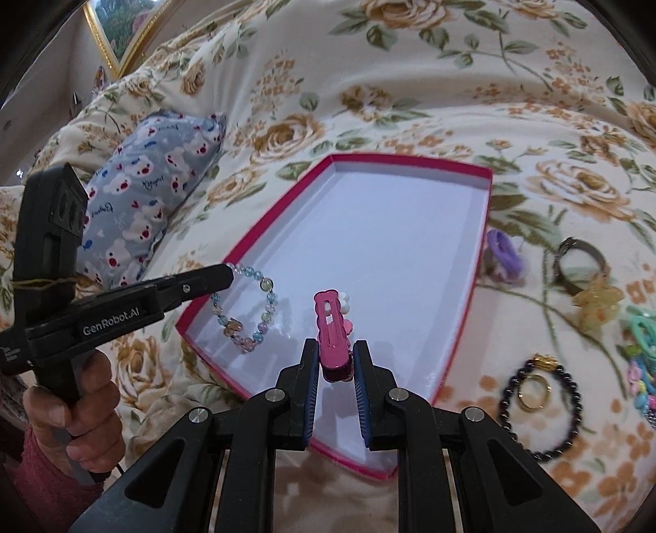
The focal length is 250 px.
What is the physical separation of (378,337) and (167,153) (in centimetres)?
64.4

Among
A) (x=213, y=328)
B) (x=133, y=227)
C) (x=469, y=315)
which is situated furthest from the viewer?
(x=133, y=227)

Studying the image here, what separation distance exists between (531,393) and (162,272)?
1.763 ft

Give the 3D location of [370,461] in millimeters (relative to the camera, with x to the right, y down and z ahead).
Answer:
(22, 106, 119)

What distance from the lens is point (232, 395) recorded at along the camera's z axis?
0.623 ft

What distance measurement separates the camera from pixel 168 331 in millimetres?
281

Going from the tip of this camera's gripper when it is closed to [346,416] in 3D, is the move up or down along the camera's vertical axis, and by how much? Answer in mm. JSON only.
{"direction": "down", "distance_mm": 49}

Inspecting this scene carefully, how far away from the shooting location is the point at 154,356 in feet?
0.879

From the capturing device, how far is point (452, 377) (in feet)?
0.446

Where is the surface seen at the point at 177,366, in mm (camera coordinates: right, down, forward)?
(-183, 101, 244)

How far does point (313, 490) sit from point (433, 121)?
1.619 feet

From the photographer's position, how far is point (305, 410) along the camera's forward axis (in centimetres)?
7.2

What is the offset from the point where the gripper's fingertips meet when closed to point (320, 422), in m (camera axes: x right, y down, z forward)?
(-0.009, 0.056, 0.017)

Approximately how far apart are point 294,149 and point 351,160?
0.699ft

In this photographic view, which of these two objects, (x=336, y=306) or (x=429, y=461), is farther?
(x=336, y=306)

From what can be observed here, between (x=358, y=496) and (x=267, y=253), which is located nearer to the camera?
(x=358, y=496)

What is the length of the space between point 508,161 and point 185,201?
0.698 meters

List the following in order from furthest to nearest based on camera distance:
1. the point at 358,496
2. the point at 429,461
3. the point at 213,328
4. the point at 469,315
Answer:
the point at 213,328 > the point at 469,315 > the point at 358,496 > the point at 429,461

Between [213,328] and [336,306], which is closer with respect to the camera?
[336,306]

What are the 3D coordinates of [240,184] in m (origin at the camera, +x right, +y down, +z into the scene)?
(-0.195, -0.202, 0.477)

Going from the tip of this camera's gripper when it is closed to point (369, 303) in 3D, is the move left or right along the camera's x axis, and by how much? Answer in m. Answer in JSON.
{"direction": "right", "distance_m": 0.026}

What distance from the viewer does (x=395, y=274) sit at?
0.199 m

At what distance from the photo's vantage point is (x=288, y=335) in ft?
0.637

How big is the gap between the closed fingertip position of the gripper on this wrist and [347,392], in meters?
0.045

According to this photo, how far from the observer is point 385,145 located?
1.148 ft

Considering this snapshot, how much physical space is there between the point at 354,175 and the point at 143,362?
0.394 meters

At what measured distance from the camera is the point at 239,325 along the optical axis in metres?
0.200
